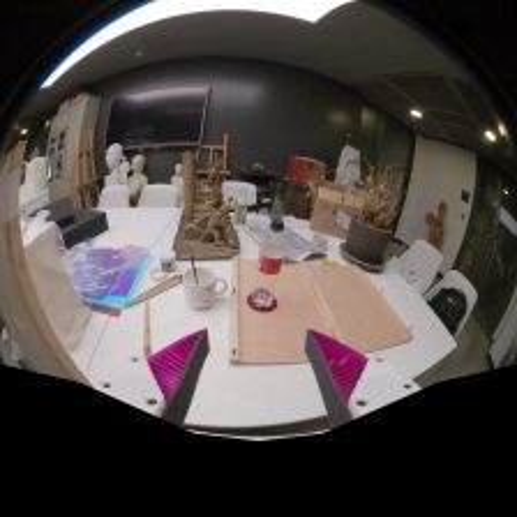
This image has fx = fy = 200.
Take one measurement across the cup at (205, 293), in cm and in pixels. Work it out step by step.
Real span ≈ 11.0 cm
Edge pixels: (205, 268), (205, 308)
Span in the image = 308 - 268 = 40 px
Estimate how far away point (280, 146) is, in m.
2.414
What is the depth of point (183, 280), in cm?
48.0
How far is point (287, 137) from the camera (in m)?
2.357
